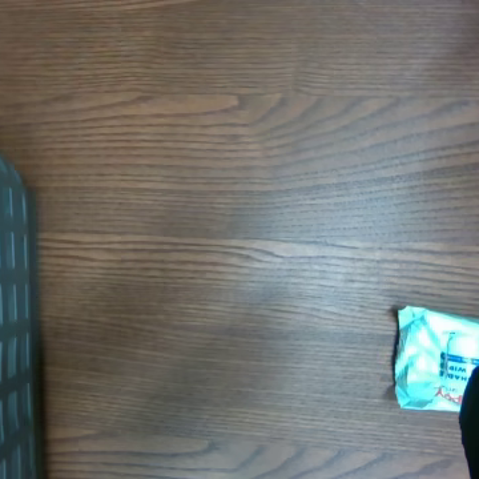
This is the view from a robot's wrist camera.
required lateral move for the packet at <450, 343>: right
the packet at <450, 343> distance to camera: 31.2 centimeters
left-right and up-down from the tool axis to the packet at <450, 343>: right: 17.6 centimeters, then down: 13.3 centimeters
